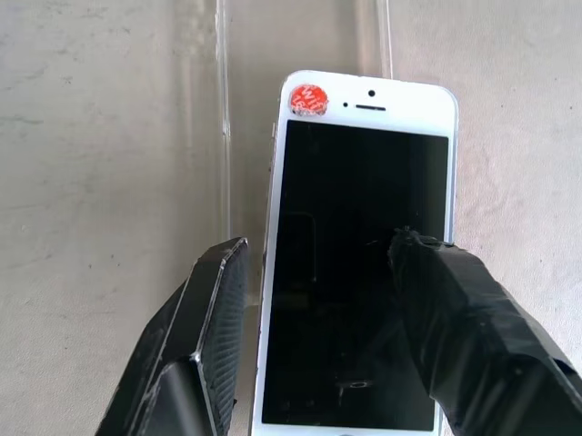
Along the viewing direction, how far away is the red sticker @ (307, 100)?
A. 10.4 centimeters
B. 5.0 centimeters
-> A. 10.4 centimeters
From this vantage point, how far off is the surface at (323, 415)?
A. 17.2 centimeters
B. 8.9 centimeters
-> B. 8.9 centimeters
whether the surface at (416, 367) is farther from the viewer than the surface at (129, 78)
A. No
B. Yes
-> A. No
Give me the difference in range between the surface at (80, 169) and the surface at (485, 270), the first being farther.
A. 4.9 centimeters
B. 2.7 centimeters
-> A. 4.9 centimeters
